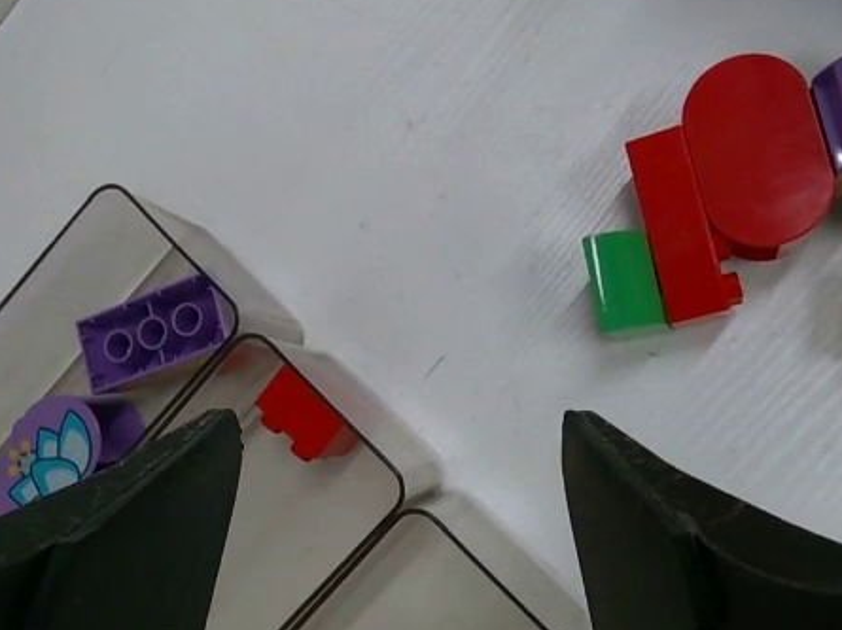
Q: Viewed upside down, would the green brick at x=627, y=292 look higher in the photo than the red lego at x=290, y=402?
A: no
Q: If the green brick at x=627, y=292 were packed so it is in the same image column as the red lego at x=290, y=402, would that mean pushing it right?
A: no
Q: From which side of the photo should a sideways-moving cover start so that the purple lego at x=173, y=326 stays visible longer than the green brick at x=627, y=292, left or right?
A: right
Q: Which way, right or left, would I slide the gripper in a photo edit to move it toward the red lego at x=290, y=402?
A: left
